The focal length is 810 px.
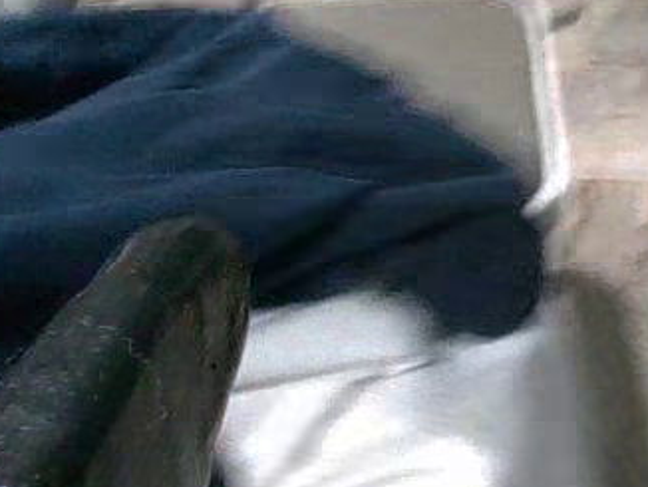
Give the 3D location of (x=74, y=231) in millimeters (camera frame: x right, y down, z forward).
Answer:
(-58, -3, 201)

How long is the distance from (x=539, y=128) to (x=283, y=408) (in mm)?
499

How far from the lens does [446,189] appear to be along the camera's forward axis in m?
0.243

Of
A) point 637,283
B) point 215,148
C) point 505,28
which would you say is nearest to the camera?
point 215,148

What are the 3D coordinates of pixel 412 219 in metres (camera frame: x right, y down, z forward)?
(0.027, -0.007, 0.239)

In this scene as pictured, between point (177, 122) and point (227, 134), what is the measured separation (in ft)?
0.051

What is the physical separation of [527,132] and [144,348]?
650 millimetres

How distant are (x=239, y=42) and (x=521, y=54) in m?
0.532

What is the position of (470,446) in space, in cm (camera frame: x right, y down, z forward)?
(4.6, 6.4, 25.1)

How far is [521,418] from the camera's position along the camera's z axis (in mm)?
265

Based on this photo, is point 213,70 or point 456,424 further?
point 213,70

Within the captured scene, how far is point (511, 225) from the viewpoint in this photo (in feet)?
0.849

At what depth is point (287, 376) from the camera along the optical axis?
0.253 m

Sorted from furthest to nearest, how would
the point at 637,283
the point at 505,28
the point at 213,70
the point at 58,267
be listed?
the point at 637,283 > the point at 505,28 > the point at 213,70 > the point at 58,267

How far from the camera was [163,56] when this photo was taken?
0.308m

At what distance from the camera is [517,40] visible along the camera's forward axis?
2.633 ft

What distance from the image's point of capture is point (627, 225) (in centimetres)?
117.2

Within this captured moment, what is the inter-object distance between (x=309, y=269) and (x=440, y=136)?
6.7cm

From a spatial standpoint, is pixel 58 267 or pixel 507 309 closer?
pixel 58 267

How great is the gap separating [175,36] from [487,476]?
7.88 inches

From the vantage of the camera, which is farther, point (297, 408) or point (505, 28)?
point (505, 28)

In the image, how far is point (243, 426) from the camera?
0.251 metres

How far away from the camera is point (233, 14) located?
338 millimetres
